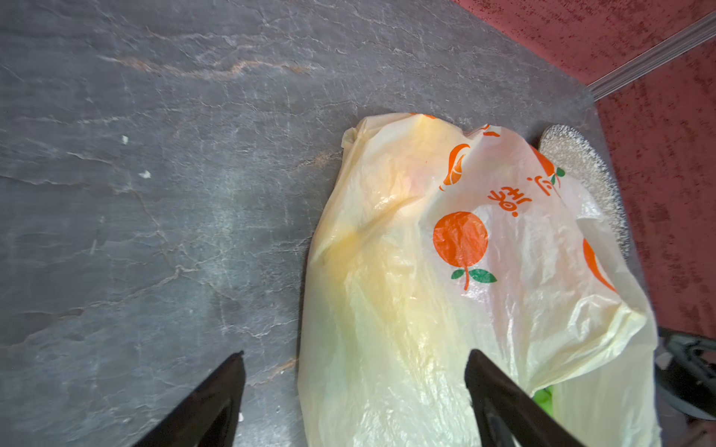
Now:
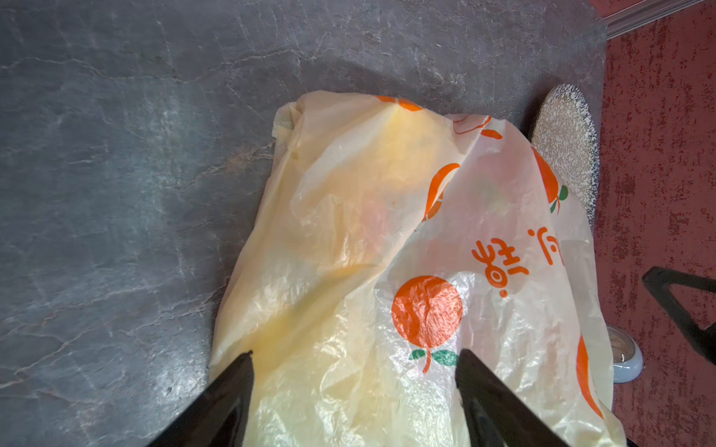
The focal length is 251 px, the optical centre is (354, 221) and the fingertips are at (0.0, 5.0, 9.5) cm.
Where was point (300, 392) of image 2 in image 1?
[374, 267]
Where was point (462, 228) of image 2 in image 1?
[479, 185]
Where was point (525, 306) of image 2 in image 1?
[534, 220]
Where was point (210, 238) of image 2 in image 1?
[304, 203]
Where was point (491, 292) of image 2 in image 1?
[506, 216]
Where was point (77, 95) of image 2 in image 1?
[245, 119]
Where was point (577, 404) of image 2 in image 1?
[592, 283]
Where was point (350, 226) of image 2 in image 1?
[400, 171]
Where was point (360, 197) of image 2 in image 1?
[404, 157]
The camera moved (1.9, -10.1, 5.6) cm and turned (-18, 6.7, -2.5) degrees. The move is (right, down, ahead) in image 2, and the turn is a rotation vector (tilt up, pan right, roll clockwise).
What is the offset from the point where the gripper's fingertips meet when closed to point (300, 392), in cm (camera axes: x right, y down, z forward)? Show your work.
In image 1: (374, 267)
Lens distortion: small
Without the rotation = (374, 267) rotated by (18, -6.7, 2.5) degrees = (344, 188)
Disparity in y = 188 - 392 = -204 px
Pixels from centre = 188 - 221 = -33 px
Depth = (focal length * move down - pixels from centre * move ahead) / disparity = (251 * (-10.1) - (-33) * 5.6) / (-204) = (-2535.1 - (-184.8)) / (-204) = -2350.3 / (-204) = 11.5 cm
Right of the camera ~ -2.5 cm
Down from the camera ~ 7.3 cm
From the fingertips = (right, down, depth) - fingertips = (-2.5, 7.3, 11.5) - (0.0, 5.0, 9.5) = (-2.5, 2.3, 2.0) cm
Would the fingertips close on that exact spot? no
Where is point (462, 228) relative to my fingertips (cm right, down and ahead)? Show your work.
In image 1: (479, 185)
Lens distortion: small
Without the rotation = (479, 185) rotated by (18, -6.7, 2.5) degrees = (457, 107)
Disparity in y = 107 - 228 = -121 px
Pixels from centre = 107 - 221 = -114 px
Depth = (focal length * move down - pixels from centre * move ahead) / disparity = (251 * (-10.1) - (-114) * 5.6) / (-121) = (-2535.1 - (-638.4)) / (-121) = -1896.7 / (-121) = 15.7 cm
Right of the camera = (x - centre x) * depth / focal length = (462 - 354) * 15.7 / 251 = 6.8 cm
Down from the camera = (y - centre y) * depth / focal length = (228 - 221) * 15.7 / 251 = 0.4 cm
From the fingertips = (right, down, depth) - fingertips = (6.8, 0.4, 15.7) - (0.0, 5.0, 9.5) = (6.8, -4.6, 6.2) cm
Would the fingertips close on that exact spot? no
